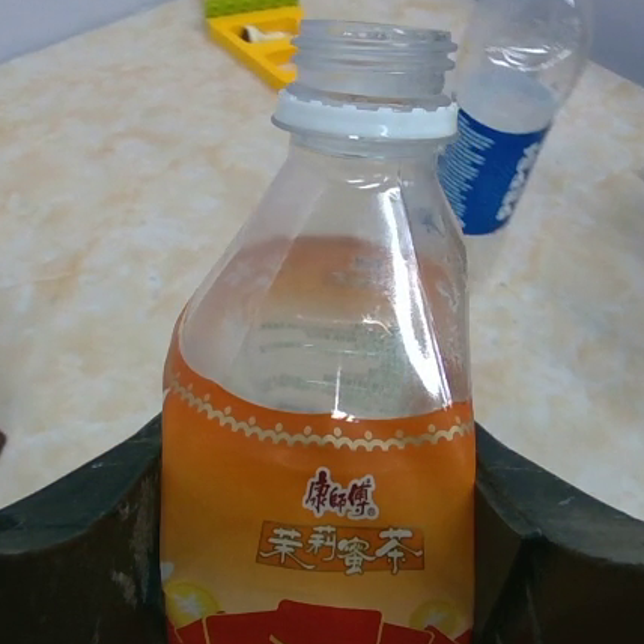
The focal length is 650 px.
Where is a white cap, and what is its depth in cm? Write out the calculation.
Location: (336, 119)
Edge pixels: (276, 110), (456, 124)
Span in the image = sqrt((456 - 276)^2 + (124 - 110)^2) = 181 px
Real span: about 3.0 cm
Distance from the camera = focal length * real span / span in the image = 650 * 3.0 / 181 = 10.8 cm
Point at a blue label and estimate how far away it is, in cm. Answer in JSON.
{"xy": [491, 157], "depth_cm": 34.9}
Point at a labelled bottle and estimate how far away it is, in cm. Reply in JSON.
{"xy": [318, 455], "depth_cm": 9.7}
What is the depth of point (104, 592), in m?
0.07
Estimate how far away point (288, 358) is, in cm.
10.1
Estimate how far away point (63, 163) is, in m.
0.50
